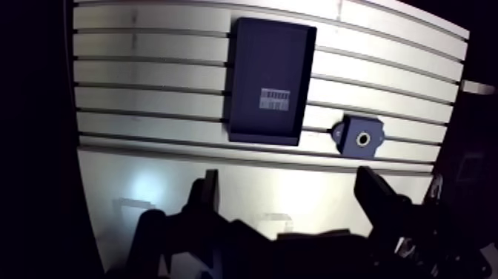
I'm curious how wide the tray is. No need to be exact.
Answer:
14 centimetres
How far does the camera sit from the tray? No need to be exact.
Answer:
45 centimetres
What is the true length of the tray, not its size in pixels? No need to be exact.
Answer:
21 centimetres
